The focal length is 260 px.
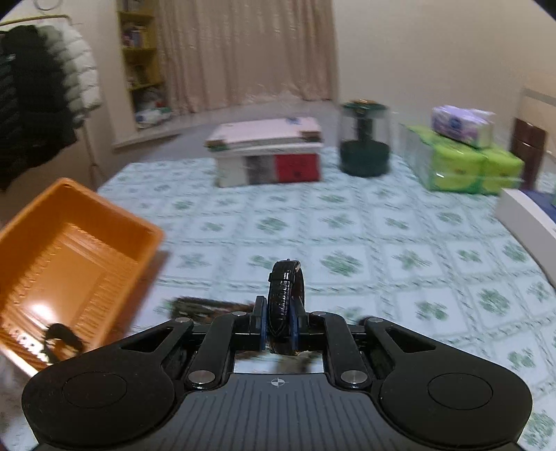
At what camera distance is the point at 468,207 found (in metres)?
0.366

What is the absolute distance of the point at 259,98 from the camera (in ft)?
5.906

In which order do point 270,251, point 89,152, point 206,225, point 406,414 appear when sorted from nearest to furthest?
point 406,414 → point 270,251 → point 206,225 → point 89,152

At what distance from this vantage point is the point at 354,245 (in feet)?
1.090

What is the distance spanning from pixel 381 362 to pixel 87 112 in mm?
1223

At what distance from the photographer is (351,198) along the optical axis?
43.0 centimetres

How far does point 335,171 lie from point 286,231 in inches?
9.55

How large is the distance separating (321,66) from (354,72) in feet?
2.198

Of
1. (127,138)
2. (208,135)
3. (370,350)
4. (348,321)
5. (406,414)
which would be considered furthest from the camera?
(127,138)

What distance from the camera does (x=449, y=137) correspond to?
448 mm

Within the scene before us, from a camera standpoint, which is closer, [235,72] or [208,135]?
[208,135]

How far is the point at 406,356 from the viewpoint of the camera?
0.060m

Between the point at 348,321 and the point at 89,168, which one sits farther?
the point at 89,168

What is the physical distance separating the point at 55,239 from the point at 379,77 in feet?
4.538

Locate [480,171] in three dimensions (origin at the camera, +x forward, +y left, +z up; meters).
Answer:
(0.391, -0.407, 0.137)

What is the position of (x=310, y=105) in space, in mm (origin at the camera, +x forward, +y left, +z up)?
(1455, -202, 838)

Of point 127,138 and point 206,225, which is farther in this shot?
point 127,138

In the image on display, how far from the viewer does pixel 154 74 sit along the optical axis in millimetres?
1722

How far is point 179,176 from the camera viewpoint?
0.615 meters

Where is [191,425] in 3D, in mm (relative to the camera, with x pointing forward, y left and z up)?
(40, 17, -37)

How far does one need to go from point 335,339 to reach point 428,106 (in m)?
1.458

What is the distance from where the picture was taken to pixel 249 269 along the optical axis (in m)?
0.317

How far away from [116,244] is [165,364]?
1.109 ft
